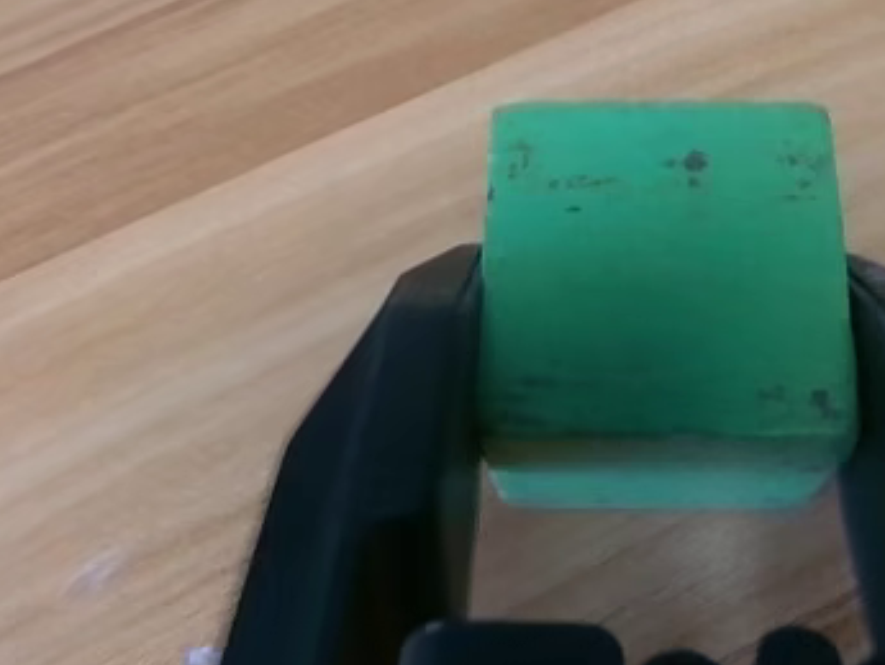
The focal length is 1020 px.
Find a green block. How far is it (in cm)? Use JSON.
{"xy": [663, 299], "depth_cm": 10.6}
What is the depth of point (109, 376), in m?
0.149
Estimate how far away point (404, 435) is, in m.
0.083
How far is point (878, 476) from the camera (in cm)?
9.8
